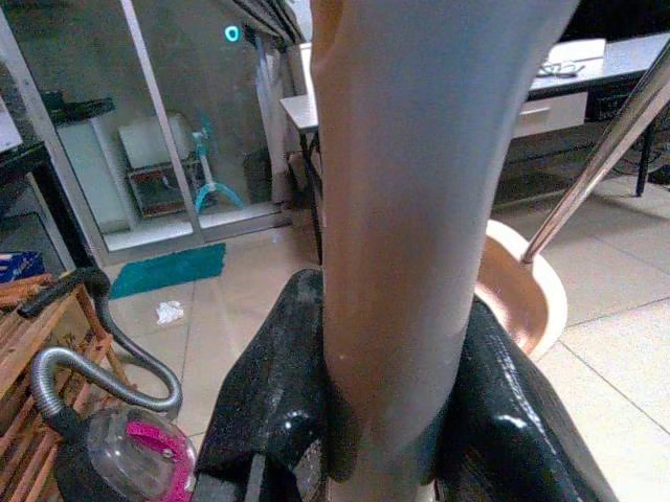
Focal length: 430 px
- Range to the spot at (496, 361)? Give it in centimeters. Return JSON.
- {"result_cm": 6.3}
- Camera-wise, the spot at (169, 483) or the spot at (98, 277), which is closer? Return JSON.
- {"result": "spot at (169, 483)"}
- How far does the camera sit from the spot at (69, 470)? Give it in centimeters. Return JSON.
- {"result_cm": 72.0}
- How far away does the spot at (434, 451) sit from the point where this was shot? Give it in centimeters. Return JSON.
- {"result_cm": 6.7}
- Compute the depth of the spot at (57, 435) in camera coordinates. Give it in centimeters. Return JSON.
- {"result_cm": 75.3}
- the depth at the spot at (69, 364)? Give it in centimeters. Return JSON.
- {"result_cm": 82.3}
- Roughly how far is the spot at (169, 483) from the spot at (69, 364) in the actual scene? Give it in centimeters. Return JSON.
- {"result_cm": 29.4}
